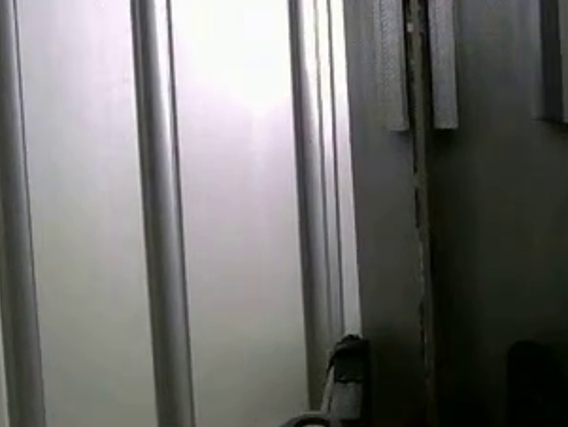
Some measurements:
Need the farther of the ram seen at column 419, row 244 and the worktop seen at column 83, row 206 from the camera.
the worktop
Check whether the distance from the camera to the point at column 433, row 244 exceeds 30 centimeters. Write 1 for yes and 0 for no.
0
Estimate depth: the holder seen at column 563, row 55.
approximately 14.3 centimeters
